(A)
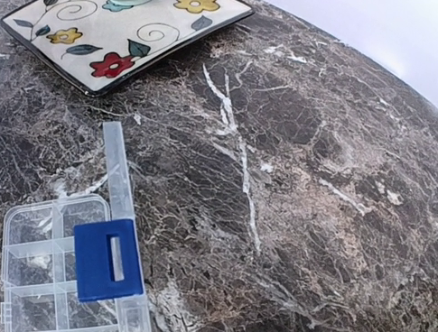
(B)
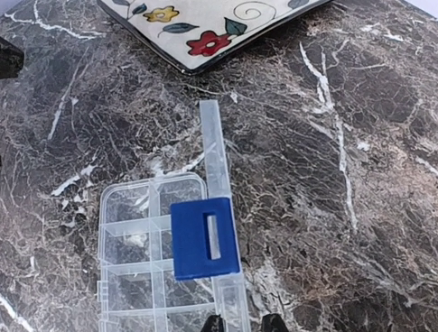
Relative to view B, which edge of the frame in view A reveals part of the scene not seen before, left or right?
right
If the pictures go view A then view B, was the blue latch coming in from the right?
no
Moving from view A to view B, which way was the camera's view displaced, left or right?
left
